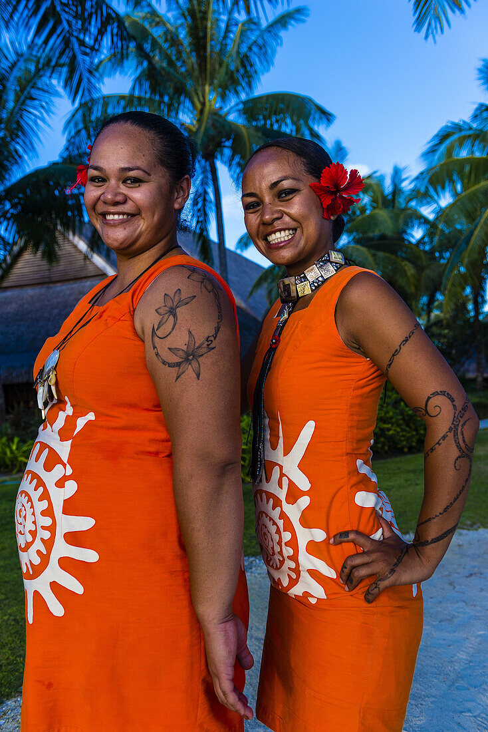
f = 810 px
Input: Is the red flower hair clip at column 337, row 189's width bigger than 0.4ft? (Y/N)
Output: N
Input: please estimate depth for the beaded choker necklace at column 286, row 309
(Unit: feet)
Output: 4.4
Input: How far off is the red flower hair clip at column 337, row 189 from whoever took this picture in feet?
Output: 4.4
